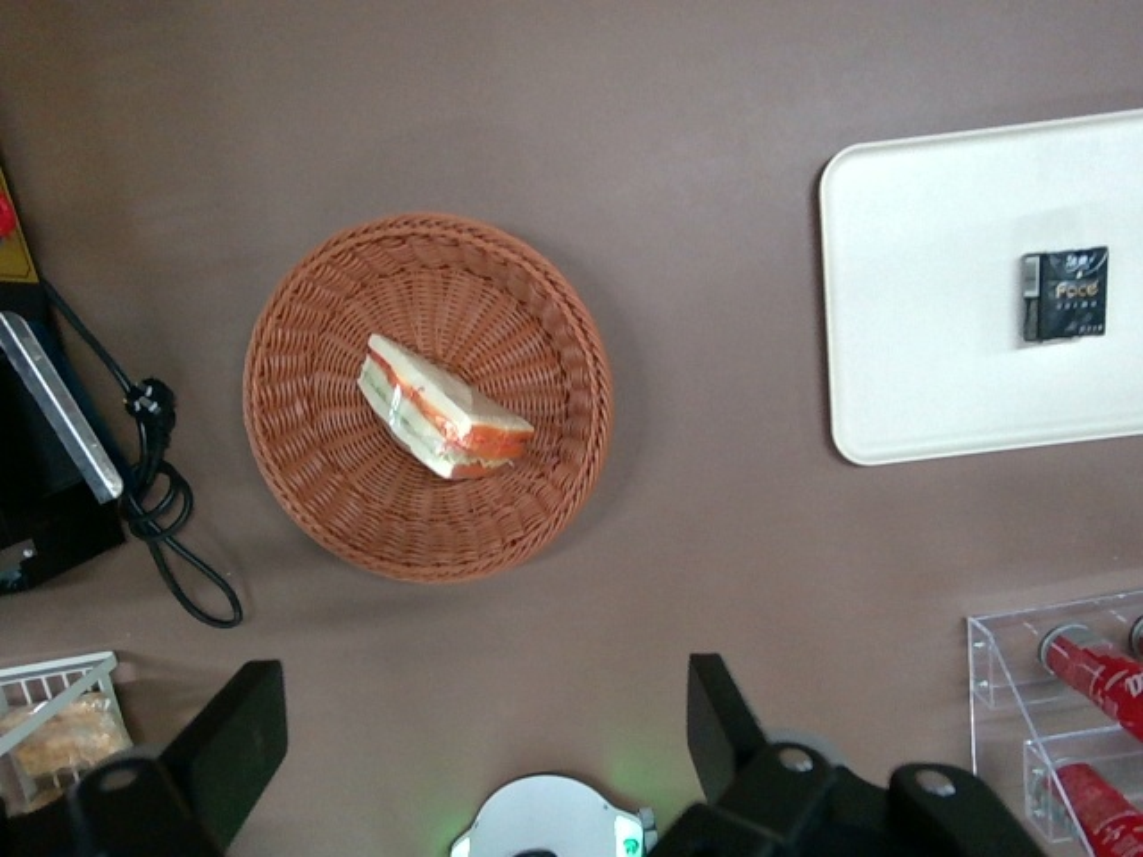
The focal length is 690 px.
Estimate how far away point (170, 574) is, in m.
0.623
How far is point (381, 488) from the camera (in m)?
0.600
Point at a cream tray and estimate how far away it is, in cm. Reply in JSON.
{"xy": [911, 304], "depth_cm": 58.5}
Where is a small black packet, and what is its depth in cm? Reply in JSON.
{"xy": [1067, 295], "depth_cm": 55.8}
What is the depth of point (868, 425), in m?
0.604
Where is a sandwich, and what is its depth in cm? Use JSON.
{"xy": [442, 407], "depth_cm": 48.9}
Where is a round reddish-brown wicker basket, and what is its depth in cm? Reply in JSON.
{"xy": [449, 288], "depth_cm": 56.7}
